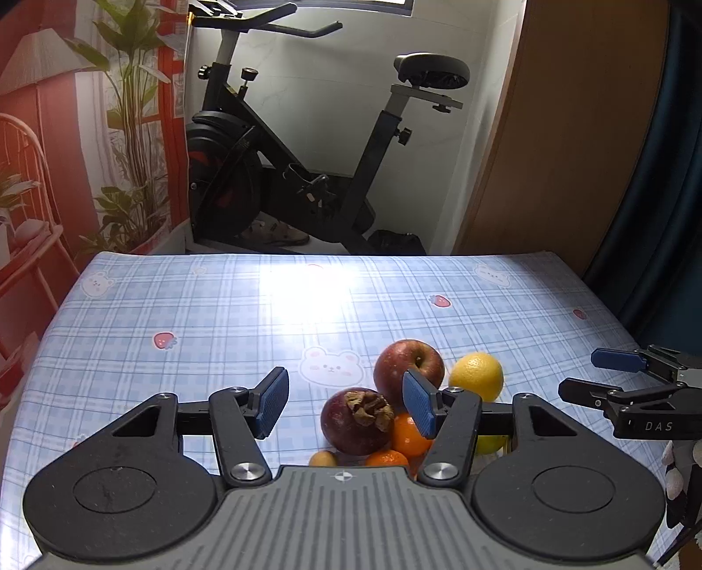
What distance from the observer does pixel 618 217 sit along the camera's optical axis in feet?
1.650

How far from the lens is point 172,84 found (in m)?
0.718

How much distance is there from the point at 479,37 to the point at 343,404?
4.054 feet

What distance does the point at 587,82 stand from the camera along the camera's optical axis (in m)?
0.379

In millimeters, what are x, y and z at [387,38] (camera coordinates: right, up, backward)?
(144, 910, -879)

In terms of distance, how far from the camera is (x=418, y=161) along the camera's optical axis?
1153 millimetres

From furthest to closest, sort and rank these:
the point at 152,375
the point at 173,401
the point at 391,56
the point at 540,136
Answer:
the point at 391,56 > the point at 540,136 > the point at 152,375 > the point at 173,401

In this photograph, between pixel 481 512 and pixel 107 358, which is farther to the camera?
pixel 107 358

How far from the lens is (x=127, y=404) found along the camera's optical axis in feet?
0.849

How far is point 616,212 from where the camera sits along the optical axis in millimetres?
507

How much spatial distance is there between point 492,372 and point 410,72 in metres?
0.718

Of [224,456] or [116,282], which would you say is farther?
[116,282]

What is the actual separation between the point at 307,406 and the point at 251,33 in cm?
134.4

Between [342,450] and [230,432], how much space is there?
19.5cm

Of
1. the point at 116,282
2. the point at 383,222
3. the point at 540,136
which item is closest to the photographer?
the point at 116,282

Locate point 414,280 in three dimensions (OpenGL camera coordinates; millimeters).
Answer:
(99, 23, -467)

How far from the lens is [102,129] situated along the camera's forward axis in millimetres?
566

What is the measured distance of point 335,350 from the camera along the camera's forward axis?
0.355m

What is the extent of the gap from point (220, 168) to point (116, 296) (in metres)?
0.792

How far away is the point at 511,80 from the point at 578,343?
18.29 inches

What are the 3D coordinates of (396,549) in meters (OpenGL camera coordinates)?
(0.008, -0.040, -0.040)

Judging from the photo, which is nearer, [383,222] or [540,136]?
[540,136]

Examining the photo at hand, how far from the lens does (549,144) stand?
0.485 m
